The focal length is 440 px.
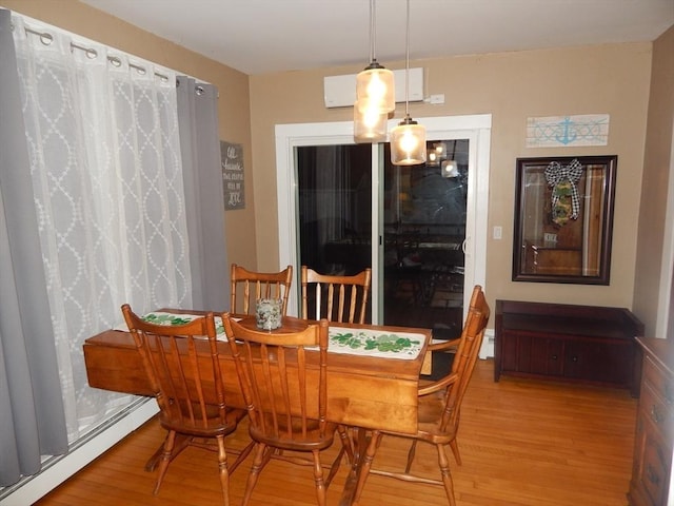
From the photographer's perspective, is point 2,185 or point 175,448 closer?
point 2,185

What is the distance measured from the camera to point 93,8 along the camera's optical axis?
2.42 meters

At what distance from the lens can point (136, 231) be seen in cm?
263

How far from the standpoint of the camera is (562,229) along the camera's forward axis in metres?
3.48

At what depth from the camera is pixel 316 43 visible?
3.13m

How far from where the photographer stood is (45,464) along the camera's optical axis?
2158mm

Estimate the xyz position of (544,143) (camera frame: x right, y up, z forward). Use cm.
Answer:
(161, 84, 342)

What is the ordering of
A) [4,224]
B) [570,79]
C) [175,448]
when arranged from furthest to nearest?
[570,79]
[175,448]
[4,224]

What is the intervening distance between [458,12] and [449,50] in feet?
2.49

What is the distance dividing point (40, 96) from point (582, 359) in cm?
360

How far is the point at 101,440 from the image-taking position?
8.11ft

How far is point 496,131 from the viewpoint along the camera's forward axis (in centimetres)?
352

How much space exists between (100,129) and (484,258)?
291 centimetres

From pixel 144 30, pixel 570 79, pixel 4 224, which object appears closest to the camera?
pixel 4 224

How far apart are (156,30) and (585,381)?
3.71 m

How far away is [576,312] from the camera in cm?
345

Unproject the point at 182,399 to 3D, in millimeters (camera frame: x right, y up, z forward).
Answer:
(-705, -667, 2021)

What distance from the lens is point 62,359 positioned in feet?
7.16

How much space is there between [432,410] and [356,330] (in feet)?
1.75

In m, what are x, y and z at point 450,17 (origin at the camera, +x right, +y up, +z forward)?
(0.68, 1.42, 2.67)

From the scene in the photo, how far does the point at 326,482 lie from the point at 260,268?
2.42 meters

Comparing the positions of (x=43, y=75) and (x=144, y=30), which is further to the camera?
(x=144, y=30)

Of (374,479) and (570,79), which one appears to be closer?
(374,479)
